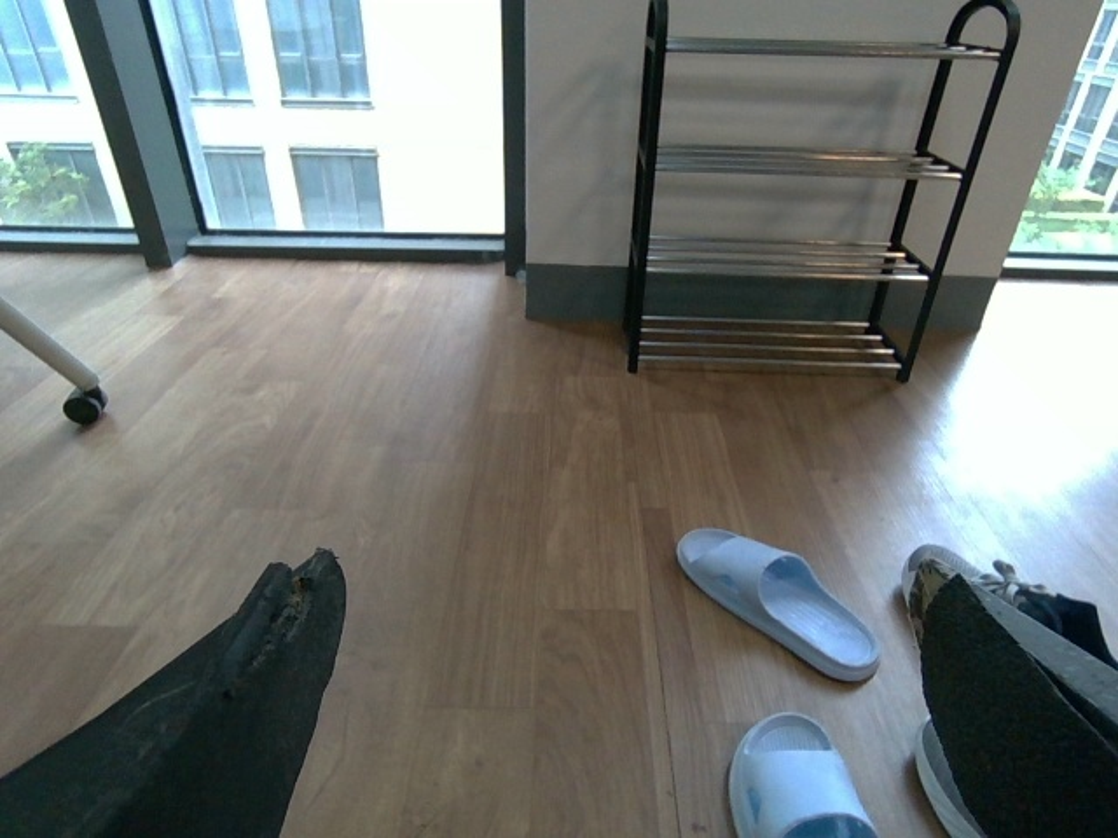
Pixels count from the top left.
Would rotating the camera to the left push the pale blue slide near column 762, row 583 further from the centre of view?
A) yes
B) no
A

Viewed in portrait after an anticlockwise quarter-turn, does the pale blue slide lie toward the top or bottom?
A) bottom
B) top
B

